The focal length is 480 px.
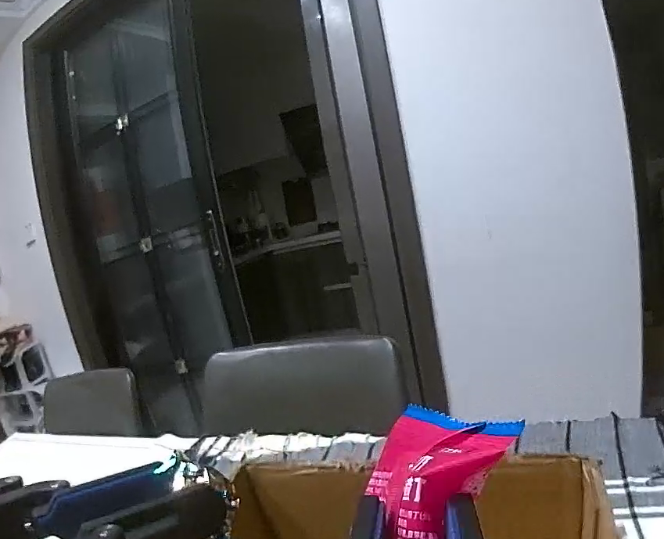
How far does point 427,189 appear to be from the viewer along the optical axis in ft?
4.201

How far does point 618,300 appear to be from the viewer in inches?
45.06

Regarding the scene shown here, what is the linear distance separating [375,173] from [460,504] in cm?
137.3

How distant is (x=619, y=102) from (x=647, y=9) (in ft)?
8.139

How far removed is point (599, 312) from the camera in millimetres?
1169

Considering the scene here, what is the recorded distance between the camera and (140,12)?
1.614 m

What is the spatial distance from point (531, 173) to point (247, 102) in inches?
119.62

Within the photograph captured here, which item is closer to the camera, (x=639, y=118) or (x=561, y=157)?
(x=561, y=157)

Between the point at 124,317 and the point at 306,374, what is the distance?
1.495 m

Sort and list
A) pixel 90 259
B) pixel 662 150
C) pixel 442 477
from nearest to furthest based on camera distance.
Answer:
pixel 442 477 < pixel 90 259 < pixel 662 150

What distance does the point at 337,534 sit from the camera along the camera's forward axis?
0.968 feet

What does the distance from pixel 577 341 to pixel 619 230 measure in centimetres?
33.9

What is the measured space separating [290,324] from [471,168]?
269.8cm

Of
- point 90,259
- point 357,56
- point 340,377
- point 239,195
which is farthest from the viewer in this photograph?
point 239,195

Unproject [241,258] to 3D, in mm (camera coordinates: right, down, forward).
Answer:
(-677, -97, 3580)

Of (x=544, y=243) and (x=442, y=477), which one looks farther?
(x=544, y=243)

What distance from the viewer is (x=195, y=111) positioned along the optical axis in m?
1.582

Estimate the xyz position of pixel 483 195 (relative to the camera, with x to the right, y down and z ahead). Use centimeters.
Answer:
(39.1, -20.7, 122.8)

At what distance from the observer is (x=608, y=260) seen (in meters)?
1.134

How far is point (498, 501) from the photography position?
0.246 metres

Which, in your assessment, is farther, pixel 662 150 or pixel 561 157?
pixel 662 150

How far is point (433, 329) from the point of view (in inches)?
53.60

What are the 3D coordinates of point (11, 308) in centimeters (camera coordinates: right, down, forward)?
(-165.0, 8.9, 207.3)
